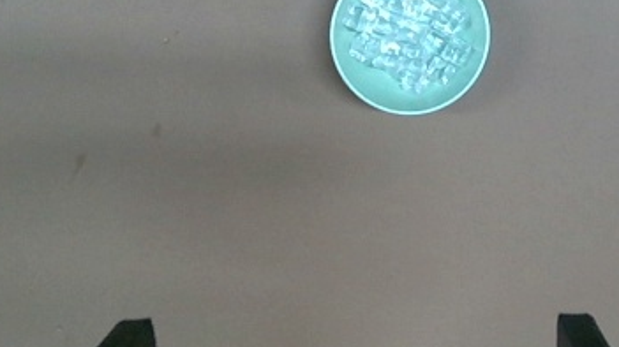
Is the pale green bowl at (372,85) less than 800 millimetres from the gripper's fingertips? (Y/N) Y.
